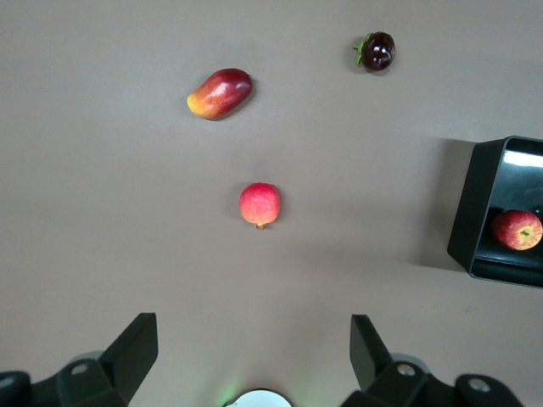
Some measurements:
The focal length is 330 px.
The spot at pixel 484,125: more than 100 cm from the lens or not?

no

The spot at pixel 114,50: more than 30 cm from the lens or not?

yes

The spot at pixel 36,248: more than 100 cm from the lens or not?

no

The spot at pixel 495,150: more than 70 cm from the lens or not?

no

The spot at pixel 349,43: more than 100 cm from the lens or not?

no

